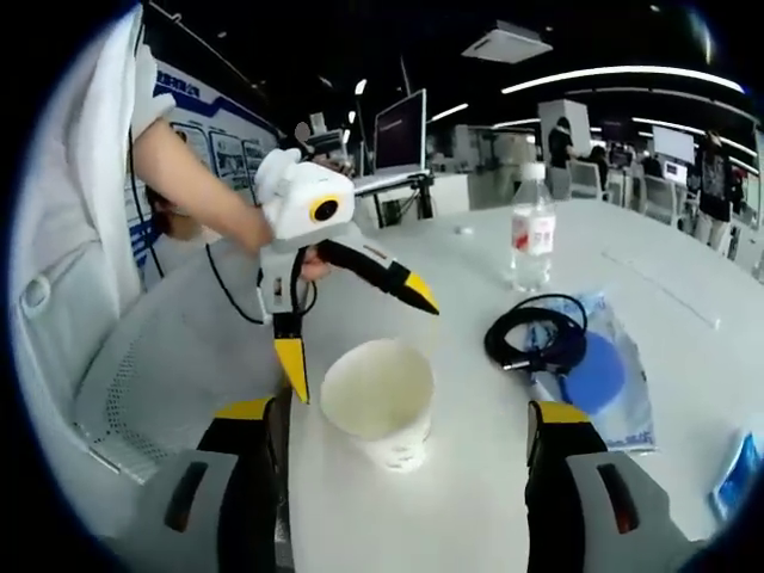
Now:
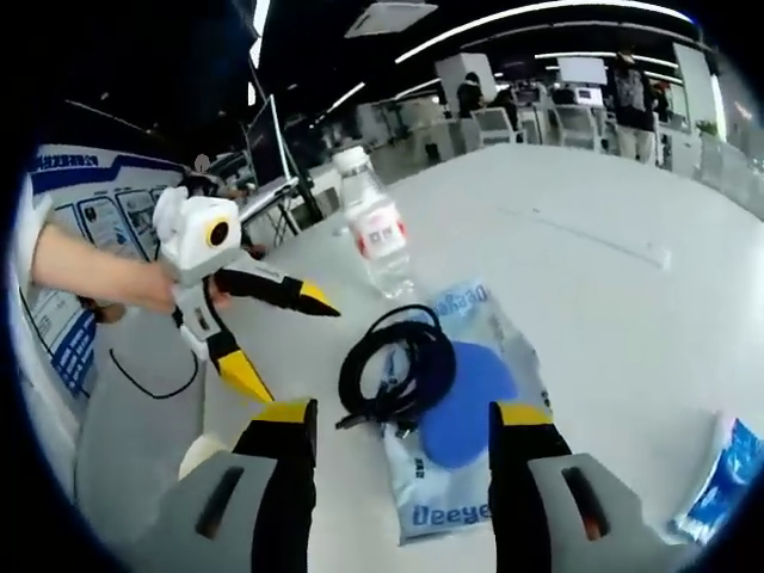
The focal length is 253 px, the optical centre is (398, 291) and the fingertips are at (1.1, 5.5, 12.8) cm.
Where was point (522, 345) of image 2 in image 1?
[628, 341]
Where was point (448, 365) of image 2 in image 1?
[581, 343]
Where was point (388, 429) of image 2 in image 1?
[537, 376]
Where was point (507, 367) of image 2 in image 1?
[618, 352]
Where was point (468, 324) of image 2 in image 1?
[591, 321]
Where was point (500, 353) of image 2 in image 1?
[613, 343]
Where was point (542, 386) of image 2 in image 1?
[642, 368]
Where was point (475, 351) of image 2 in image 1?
[597, 339]
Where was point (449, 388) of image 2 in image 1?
[582, 357]
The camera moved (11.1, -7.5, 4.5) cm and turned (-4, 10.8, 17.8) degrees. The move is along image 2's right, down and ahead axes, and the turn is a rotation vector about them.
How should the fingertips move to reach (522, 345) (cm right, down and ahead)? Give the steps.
Same point in image 1: (628, 341)
Lens distortion: too large to triangulate
Depth ~ 18.1 cm
Right of the camera ~ 9.8 cm
Down from the camera ~ 4.3 cm
From the fingertips = (right, down, depth) - fingertips = (9.8, 4.3, 18.1) - (1.1, 5.5, 12.8) = (8.7, -1.2, 5.3) cm
Would the fingertips close on that exact spot? no
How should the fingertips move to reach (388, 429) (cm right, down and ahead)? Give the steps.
Same point in image 1: (537, 376)
Lens distortion: large, but it mostly cancels out here
With the camera's turn undone = (537, 376) rotated by (4, -10.8, -17.8) degrees = (494, 316)
Parallax in y = 316 - 429 = -113 px
Pixels from centre = 316 - 291 = 25 px
Depth = (focal length * move down - pixels from centre * move ahead) / parallax = (253 * (-7.5) - 25 * 4.5) / (-113) = (-1897.5 - 112.5) / (-113) = -2010 / (-113) = 17.8 cm
Right of the camera ~ -0.8 cm
Down from the camera ~ 10.8 cm
From the fingertips = (right, down, depth) - fingertips = (-0.8, 10.8, 17.8) - (1.1, 5.5, 12.8) = (-1.9, 5.3, 5.0) cm
Would the fingertips close on that exact spot? no
